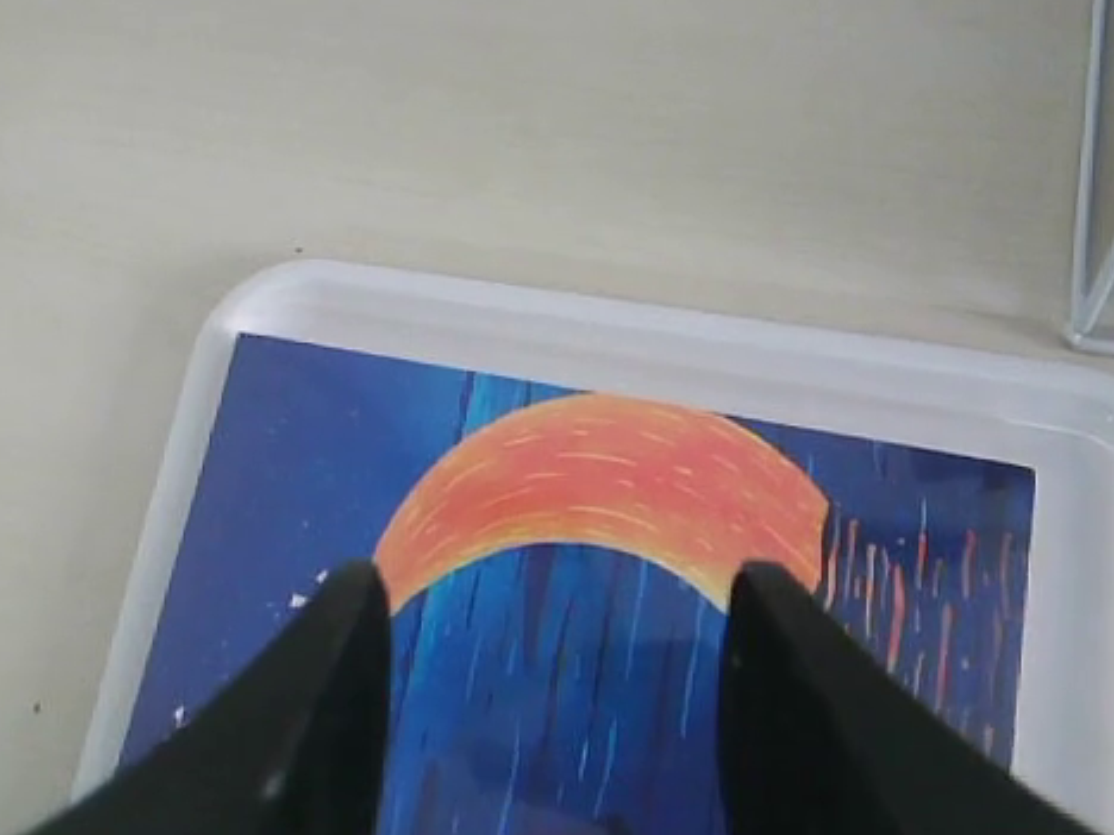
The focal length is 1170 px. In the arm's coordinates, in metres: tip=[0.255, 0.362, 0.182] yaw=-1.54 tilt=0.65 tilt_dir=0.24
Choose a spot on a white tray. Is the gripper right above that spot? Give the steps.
White tray: pixel (1112, 598)
Going straight down, the gripper lands at: (659, 657)
Gap right in the picture ≈ 0.109 m
Gap up in the picture ≈ 0.016 m
Picture right, in the arm's axes = (cos(yaw), sin(yaw)) = (cos(-1.54), sin(-1.54)) = (0.031, -1.000)
Picture up, in the arm's axes = (-sin(yaw), cos(yaw)) = (1.000, 0.031)
Move = gap right × picture right + gap up × picture up = 0.109 × (0.031, -1.000) + 0.016 × (1.000, 0.031) = (0.019, -0.109) m
Target = tip + move = (0.255, 0.362) + (0.019, -0.109) = (0.274, 0.253) m
Distance to move = √(0.019² + (-0.109)²) = 0.111 m
Lined up (within 0.02 m)? 0.111 ≥ 0.02, so no
